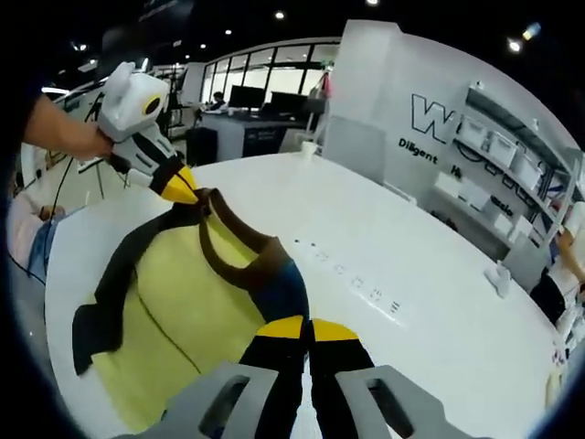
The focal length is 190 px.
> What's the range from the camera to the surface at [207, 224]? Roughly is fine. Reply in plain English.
Approximately 0.2 meters.
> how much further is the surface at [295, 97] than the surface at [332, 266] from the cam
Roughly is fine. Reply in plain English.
My estimate is 2.4 meters.
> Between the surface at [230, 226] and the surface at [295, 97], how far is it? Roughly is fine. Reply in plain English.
Straight line: 3.4 meters.
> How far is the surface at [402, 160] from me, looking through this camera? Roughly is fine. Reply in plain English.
I'd estimate 2.1 meters.
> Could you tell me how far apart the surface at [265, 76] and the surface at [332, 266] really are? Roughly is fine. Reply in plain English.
Somewhere around 4.6 meters.
